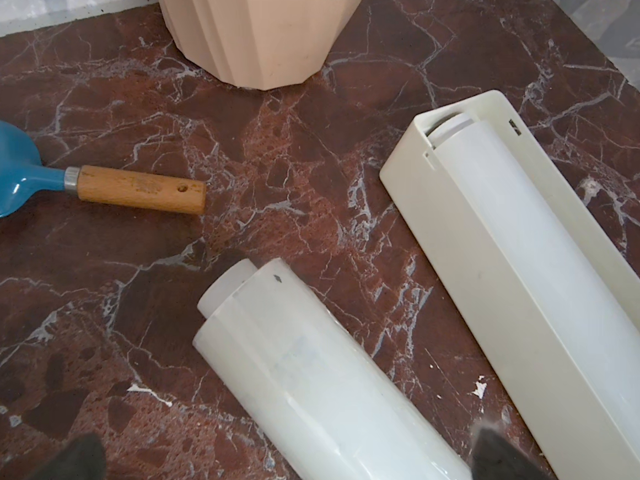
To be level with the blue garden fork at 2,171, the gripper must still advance 16 centimetres.
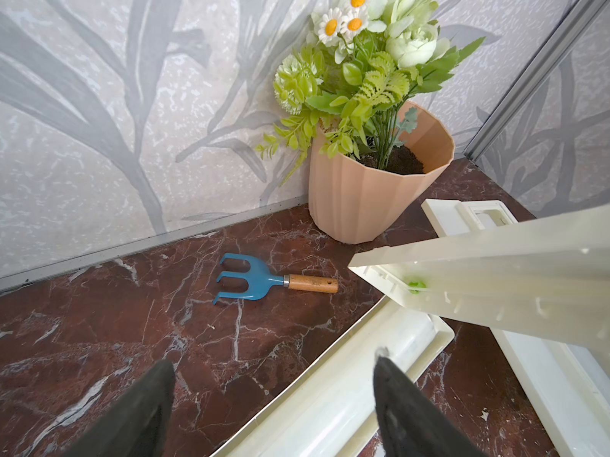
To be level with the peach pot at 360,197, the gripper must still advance 28 centimetres.
